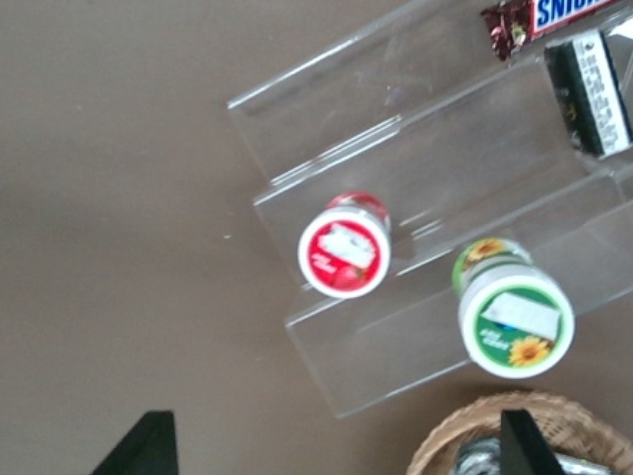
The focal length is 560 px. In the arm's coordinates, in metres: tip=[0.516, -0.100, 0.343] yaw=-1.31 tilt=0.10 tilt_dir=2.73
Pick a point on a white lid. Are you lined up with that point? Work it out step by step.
White lid: at (345, 246)
Going straight down, the gripper lands at: (379, 252)
Offset right in the image ≈ -0.020 m
Offset up in the image ≈ 0.004 m
Image right, in the arm's axes = (cos(yaw), sin(yaw)) = (cos(-1.31), sin(-1.31)) = (0.258, -0.966)
Image up, in the arm's axes = (-sin(yaw), cos(yaw)) = (0.966, 0.258)
Move = offset right × image right + offset up × image up = -0.020 × (0.258, -0.966) + 0.004 × (0.966, 0.258) = (-0.001, 0.020) m
Target = tip + move = (0.516, -0.100) + (-0.001, 0.020) = (0.515, -0.080) m
Distance to move = √((-0.001)² + 0.020²) = 0.02002 m
Lined up (within 0.02 m)? 0.02002 ≥ 0.02, so no
